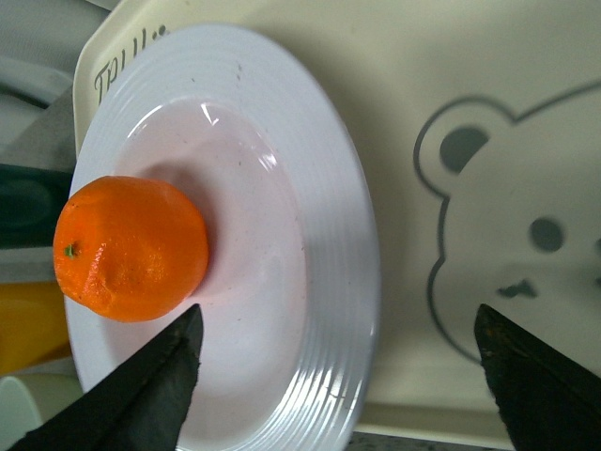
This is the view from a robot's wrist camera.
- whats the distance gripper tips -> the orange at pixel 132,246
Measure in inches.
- Around 3.7in.
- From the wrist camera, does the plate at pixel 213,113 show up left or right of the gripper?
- Left.
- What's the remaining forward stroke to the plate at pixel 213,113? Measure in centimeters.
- Around 9.8cm.
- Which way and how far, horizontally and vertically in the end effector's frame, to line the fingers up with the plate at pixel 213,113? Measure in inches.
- 1.9in to the left, then 1.2in up.
